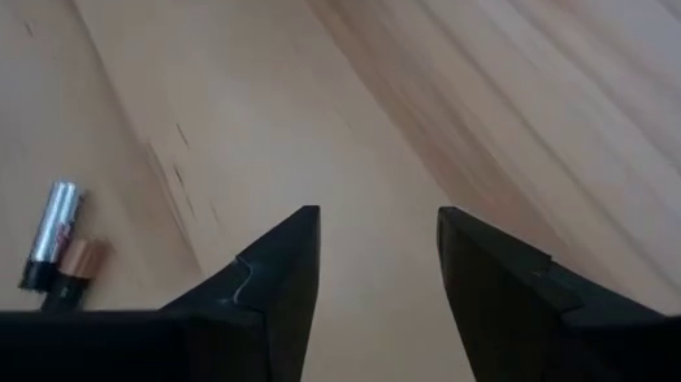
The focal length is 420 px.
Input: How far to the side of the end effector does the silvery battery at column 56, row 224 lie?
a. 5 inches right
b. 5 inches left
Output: b
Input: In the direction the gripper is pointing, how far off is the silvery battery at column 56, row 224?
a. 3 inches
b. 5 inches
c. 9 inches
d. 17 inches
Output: a
